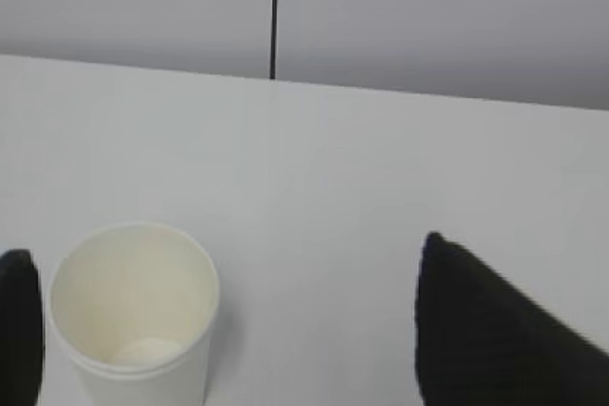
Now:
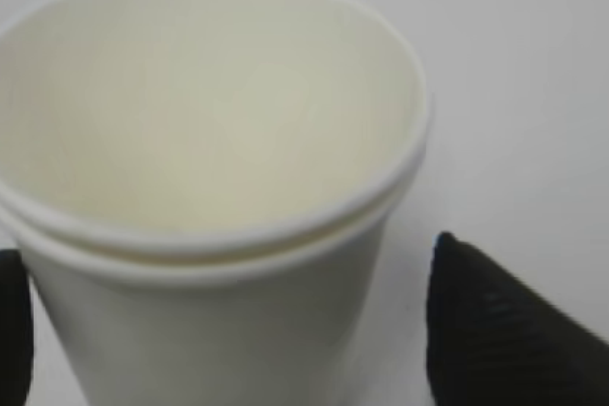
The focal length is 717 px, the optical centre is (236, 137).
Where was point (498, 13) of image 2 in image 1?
[302, 150]
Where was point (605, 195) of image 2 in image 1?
[338, 274]
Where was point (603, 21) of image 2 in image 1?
[359, 156]
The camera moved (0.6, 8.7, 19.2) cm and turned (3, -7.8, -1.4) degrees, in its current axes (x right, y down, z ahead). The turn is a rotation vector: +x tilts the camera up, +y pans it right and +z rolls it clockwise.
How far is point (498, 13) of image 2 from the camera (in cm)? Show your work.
Same point in image 1: (302, 150)
Lens distortion: small
Corrected for the turn = (302, 150) rotated by (-3, 7.8, 1.4) degrees = (402, 191)
Parallax in y = 191 − 13 = 178 px
Pixels from centre = 191 − 137 = 54 px
Depth = (focal length × move down − pixels from centre × move ahead) / parallax = (717 × 8.7 − 54 × 19.2) / 178 = (6237.9 − 1036.8) / 178 = 5201.1 / 178 = 29.2 cm
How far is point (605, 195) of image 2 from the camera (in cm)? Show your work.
Same point in image 1: (338, 274)
Lens distortion: small
Corrected for the turn = (338, 274) rotated by (-3, 7.8, 1.4) degrees = (438, 322)
Parallax in x = 438 − 605 = -167 px
Pixels from centre = 438 − 236 = 202 px
Depth = (focal length × move right − pixels from centre × move ahead) / parallax = (717 × 0.6 − 202 × 19.2) / (-167) = (430.2 − 3878.4) / (-167) = -3448.2 / (-167) = 20.6 cm
